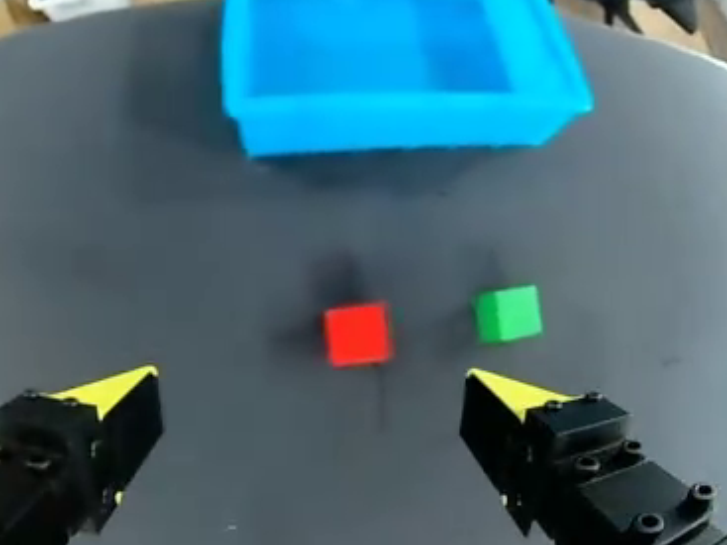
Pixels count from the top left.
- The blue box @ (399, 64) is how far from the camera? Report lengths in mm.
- 298mm
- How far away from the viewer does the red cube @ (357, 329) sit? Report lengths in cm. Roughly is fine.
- 22cm
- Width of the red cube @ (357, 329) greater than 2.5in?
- nope
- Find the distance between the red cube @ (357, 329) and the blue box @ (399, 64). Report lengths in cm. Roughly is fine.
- 20cm
